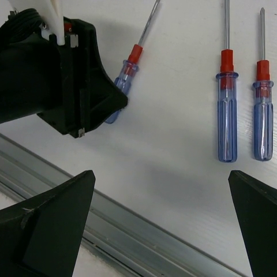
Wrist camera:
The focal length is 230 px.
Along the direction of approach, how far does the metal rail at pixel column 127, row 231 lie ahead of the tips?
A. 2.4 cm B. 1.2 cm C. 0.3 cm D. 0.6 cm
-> A
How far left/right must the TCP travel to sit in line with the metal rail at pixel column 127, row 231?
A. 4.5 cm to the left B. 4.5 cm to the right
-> A
